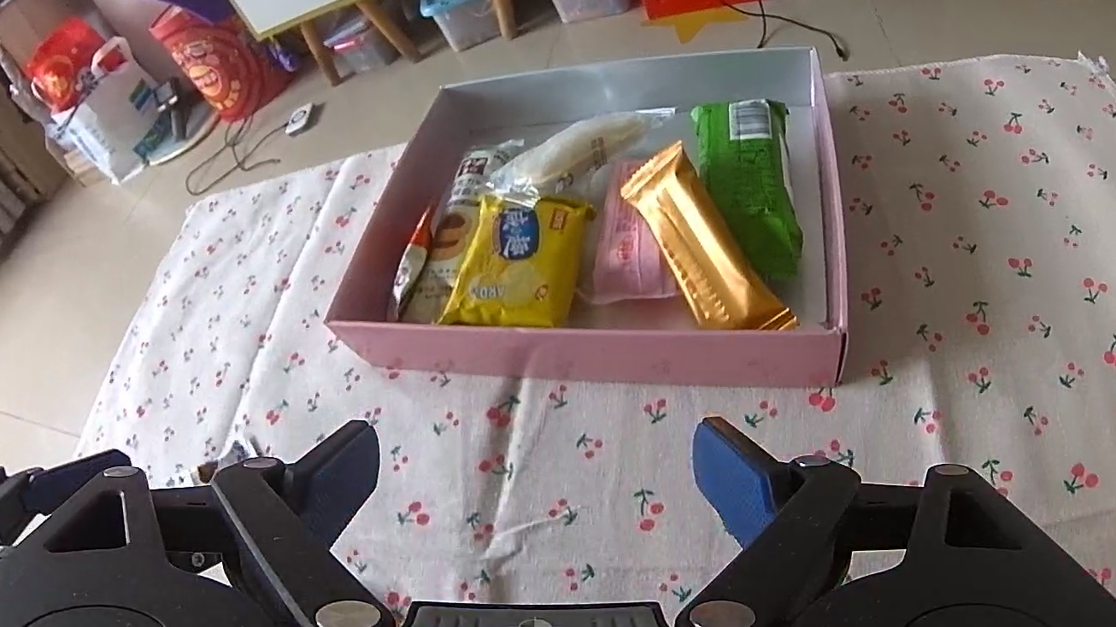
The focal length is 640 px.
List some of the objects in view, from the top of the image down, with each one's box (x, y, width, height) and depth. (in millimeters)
pink cardboard box: [326, 48, 523, 339], 255 mm
green snack package: [692, 100, 111, 181], 287 mm
clear plastic snack package: [489, 112, 178, 96], 328 mm
gold wrapped snack bar: [621, 141, 177, 190], 263 mm
clear plastic snack package: [402, 141, 121, 183], 347 mm
pink snack package: [586, 160, 93, 144], 296 mm
yellow snack package: [438, 195, 154, 133], 298 mm

